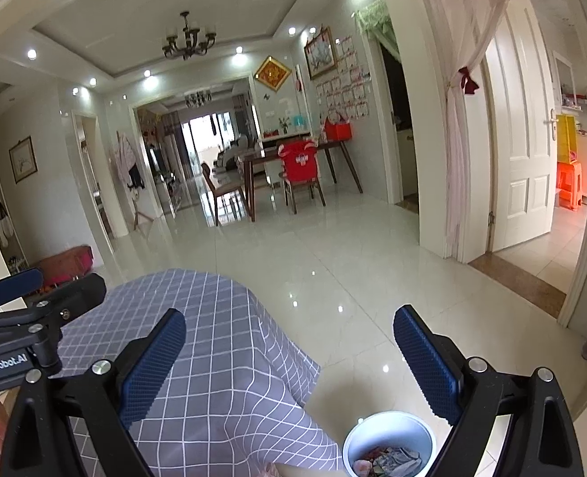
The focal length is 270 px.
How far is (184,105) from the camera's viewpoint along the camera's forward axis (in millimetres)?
4584

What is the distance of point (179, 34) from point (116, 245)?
9.657ft

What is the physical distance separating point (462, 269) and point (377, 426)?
1242 mm

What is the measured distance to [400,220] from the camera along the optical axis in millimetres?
2394

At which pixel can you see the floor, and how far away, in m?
(355, 270), 1.788 m

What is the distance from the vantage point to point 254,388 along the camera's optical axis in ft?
1.123

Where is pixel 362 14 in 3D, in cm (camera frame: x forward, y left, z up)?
(196.1, -68.1, 217.2)

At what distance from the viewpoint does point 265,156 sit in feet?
10.168

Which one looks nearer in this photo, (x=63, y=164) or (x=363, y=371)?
(x=363, y=371)

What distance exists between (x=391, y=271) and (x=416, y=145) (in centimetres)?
85.2

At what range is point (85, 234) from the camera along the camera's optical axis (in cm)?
262.7

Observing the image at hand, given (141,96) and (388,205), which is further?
(141,96)

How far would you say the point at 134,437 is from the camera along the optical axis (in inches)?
9.40

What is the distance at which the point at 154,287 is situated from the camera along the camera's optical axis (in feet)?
1.984

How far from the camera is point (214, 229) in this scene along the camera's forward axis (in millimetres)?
3167

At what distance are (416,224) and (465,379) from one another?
2419 mm

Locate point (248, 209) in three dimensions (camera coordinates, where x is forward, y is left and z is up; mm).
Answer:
(3327, 551, 359)

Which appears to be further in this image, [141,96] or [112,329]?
[141,96]

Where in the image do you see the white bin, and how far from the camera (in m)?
(388, 426), 0.646 m
